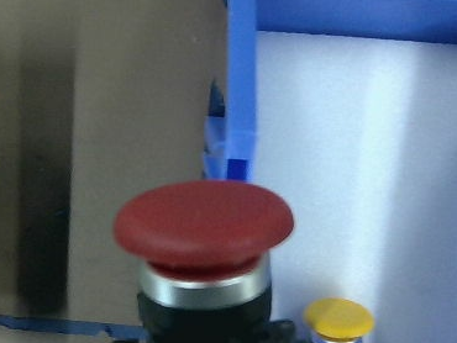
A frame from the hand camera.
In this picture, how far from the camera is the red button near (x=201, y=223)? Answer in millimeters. 129 mm
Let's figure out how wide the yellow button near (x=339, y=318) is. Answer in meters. 0.039 m
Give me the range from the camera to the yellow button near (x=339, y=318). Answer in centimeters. 32.4 cm
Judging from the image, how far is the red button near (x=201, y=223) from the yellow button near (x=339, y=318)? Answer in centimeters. 22.7 cm
